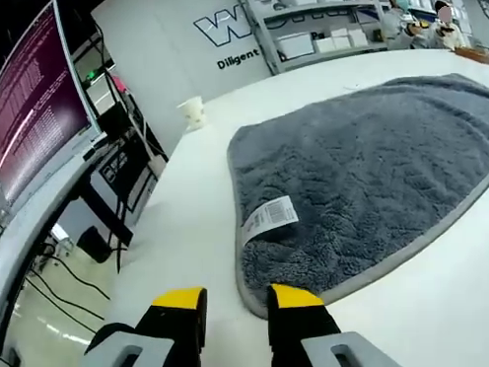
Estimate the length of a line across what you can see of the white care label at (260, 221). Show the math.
True size ≈ 4.8 cm
Endpoints: (242, 230), (293, 206)
Apparent size = √((293 - 242)² + (230 - 206)²) = 56 px
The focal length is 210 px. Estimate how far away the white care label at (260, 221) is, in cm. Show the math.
Distance from the camera = focal length · true size / apparent size = 210 · 4.8 / 56 = 18.0 cm
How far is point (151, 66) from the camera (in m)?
2.03
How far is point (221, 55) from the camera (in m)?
2.14
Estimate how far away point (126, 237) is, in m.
0.40
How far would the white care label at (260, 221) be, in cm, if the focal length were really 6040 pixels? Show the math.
Distance from the camera = focal length · true size / apparent size = 6040 · 4.8 / 56 = 517.7 cm
